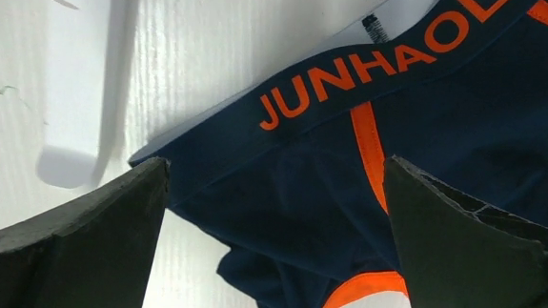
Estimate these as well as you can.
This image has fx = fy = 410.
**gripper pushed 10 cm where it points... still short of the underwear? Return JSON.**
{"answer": false}

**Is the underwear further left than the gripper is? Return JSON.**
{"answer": false}

